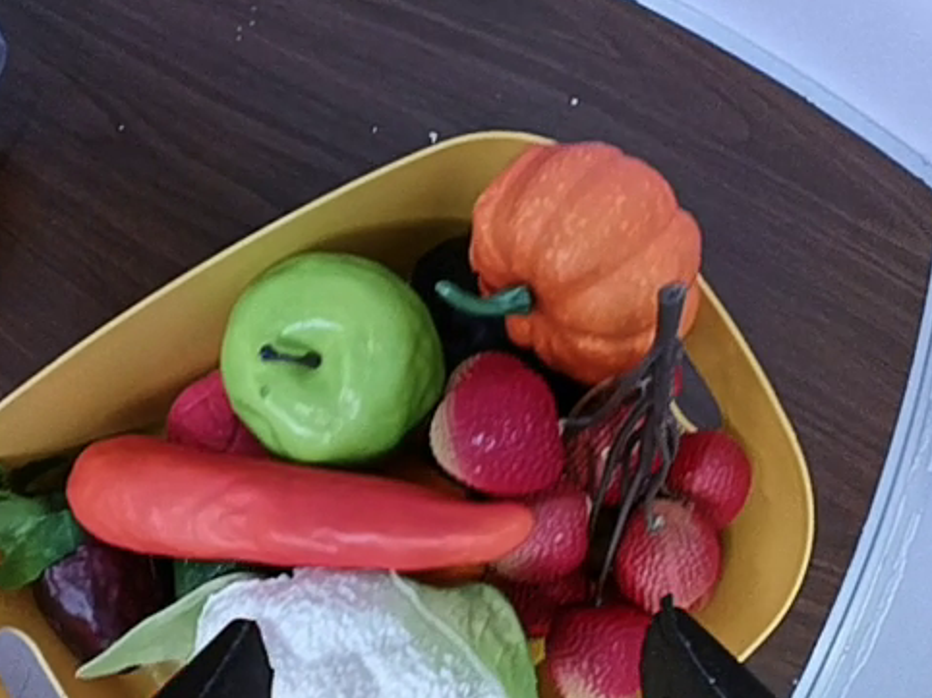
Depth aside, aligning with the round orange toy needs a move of 1.4 in right and 1.3 in up.
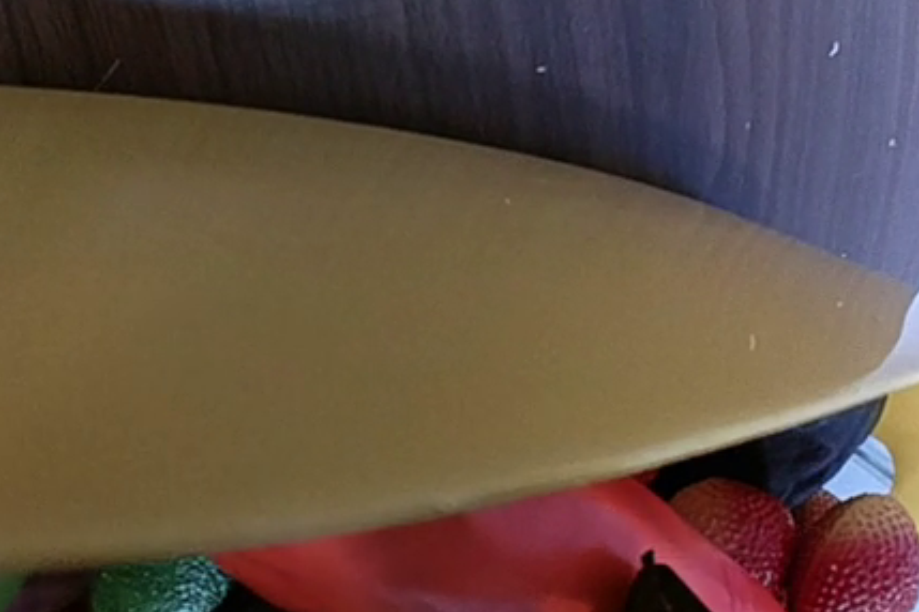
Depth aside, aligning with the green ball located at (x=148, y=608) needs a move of 2.1 in left and 0.7 in down.
